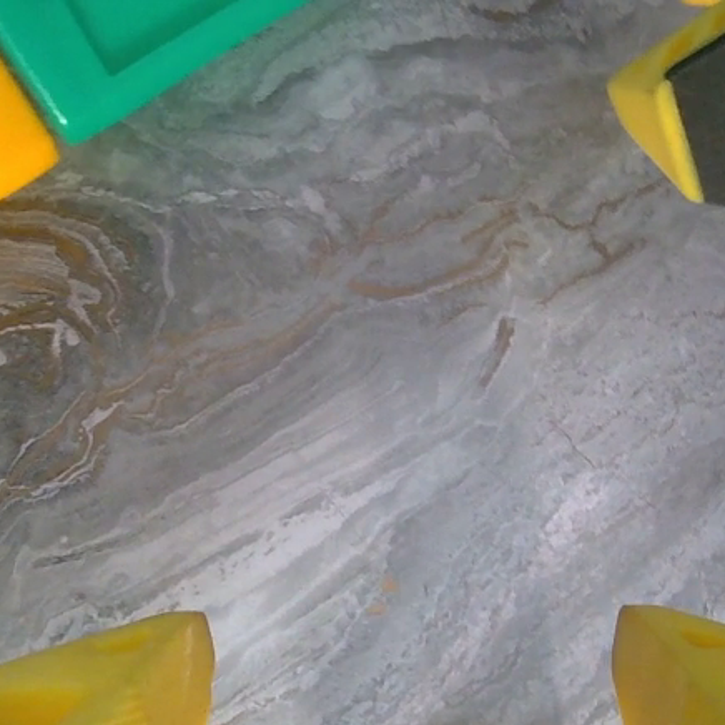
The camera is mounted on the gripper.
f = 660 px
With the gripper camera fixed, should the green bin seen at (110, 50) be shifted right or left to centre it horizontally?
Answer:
Right.
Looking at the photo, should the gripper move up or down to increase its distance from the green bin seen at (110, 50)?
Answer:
Down.
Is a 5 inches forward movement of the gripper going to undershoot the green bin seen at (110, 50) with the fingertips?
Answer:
No.
